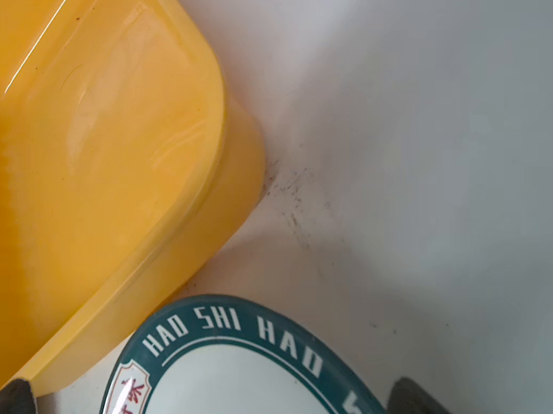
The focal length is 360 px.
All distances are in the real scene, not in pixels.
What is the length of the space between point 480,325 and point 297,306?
0.070 meters

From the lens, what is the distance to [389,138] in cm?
17.6

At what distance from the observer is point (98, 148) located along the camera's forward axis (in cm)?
26.8

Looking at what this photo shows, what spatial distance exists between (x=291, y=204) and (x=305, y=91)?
2.31 inches

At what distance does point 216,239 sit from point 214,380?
0.231ft

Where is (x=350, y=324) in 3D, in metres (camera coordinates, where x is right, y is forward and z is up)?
(0.030, 0.166, -0.047)

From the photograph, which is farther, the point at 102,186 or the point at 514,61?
the point at 102,186

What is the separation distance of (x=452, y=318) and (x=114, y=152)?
231mm

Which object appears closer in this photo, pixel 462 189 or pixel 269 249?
pixel 462 189

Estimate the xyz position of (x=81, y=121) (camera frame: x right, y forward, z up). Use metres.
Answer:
(-0.170, 0.286, 0.070)

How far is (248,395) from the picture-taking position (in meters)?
0.179

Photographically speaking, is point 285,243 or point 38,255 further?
point 38,255

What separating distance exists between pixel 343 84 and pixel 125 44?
0.635 feet

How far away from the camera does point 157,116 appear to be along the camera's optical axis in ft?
0.799

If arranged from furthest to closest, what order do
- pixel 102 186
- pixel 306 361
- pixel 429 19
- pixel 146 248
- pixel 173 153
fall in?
1. pixel 102 186
2. pixel 173 153
3. pixel 429 19
4. pixel 306 361
5. pixel 146 248

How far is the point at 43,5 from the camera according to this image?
322 mm

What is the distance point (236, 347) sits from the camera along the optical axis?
17.9cm

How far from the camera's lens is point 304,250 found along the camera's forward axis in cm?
18.2

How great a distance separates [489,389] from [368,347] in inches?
1.58

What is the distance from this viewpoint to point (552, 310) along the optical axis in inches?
5.57

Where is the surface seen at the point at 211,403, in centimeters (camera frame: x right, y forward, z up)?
(-3.5, 18.8, -9.5)

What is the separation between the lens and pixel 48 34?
1.099ft

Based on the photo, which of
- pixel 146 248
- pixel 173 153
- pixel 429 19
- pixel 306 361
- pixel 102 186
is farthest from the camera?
pixel 102 186
